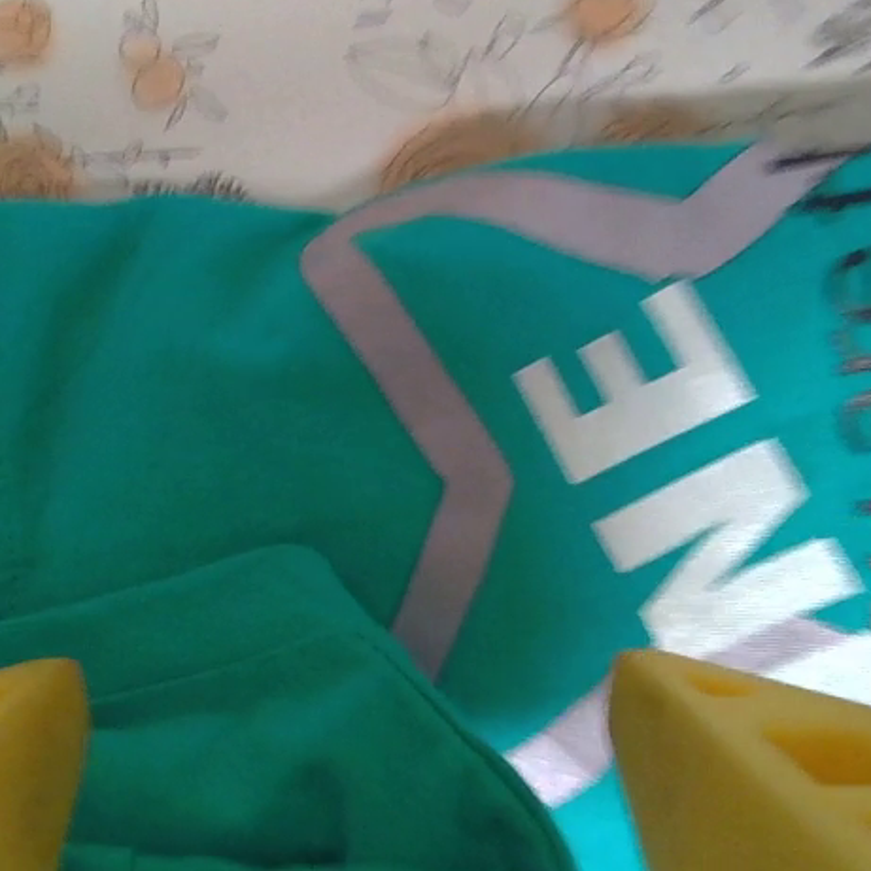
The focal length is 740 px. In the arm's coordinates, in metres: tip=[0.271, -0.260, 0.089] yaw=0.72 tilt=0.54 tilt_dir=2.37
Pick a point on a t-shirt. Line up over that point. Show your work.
T-shirt: at (157, 399)
Spot straight below the gripper: (350, 657)
Error right in the picture ≈ -0.036 m
Error up in the picture ≈ 0.042 m
Picture right, in the arm's axes = (cos(yaw), sin(yaw)) = (cos(0.72), sin(0.72)) = (0.752, 0.659)
Picture up, in the arm's axes = (-sin(yaw), cos(yaw)) = (-0.659, 0.752)
Move = error right × picture right + error up × picture up = -0.036 × (0.752, 0.659) + 0.042 × (-0.659, 0.752) = (-0.055, 0.008) m
New position = tip + move = (0.271, -0.260) + (-0.055, 0.008) = (0.216, -0.252) m
Distance to move = √((-0.055)² + 0.008²) = 0.056 m
Lined up before the move (within 0.02 m)? 0.056 ≥ 0.02, so no
